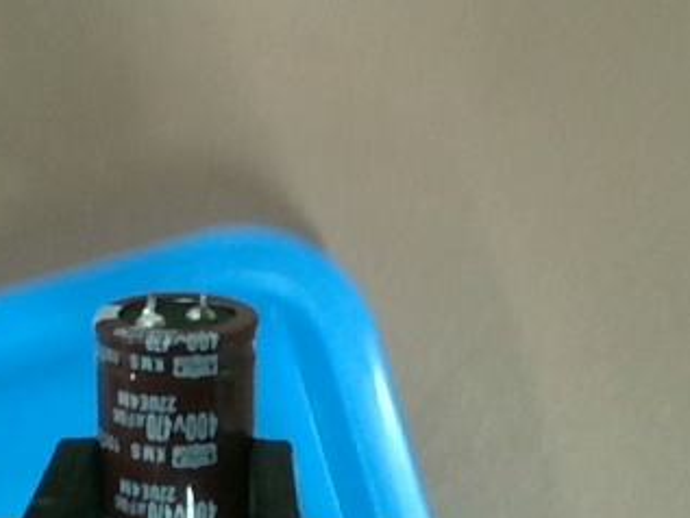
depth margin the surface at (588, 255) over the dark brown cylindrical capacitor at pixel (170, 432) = 0.11 metres
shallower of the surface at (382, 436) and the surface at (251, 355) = The surface at (251, 355)
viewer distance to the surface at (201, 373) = 0.15 metres
